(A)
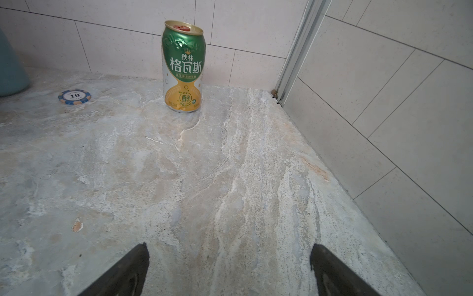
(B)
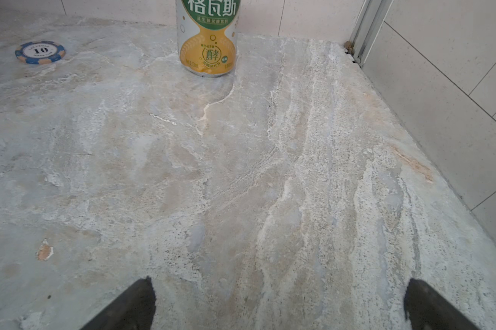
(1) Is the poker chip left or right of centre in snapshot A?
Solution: left
